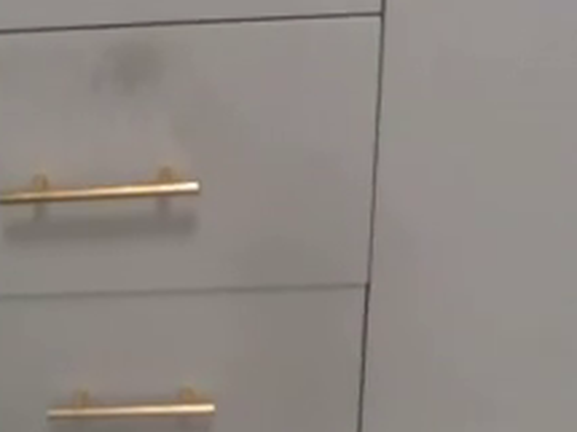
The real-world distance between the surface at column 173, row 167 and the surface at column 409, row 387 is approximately 332 millimeters.
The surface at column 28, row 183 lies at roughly 668 millimeters from the camera.
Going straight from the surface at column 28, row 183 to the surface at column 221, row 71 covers 175 millimeters.
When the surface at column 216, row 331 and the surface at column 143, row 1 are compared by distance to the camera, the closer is the surface at column 143, row 1.
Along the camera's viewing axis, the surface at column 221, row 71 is 632 millimeters out.
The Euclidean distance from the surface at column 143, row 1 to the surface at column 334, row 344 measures 357 millimeters.
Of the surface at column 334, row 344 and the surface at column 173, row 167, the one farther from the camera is the surface at column 334, row 344.
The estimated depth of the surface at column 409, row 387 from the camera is 841 millimeters.
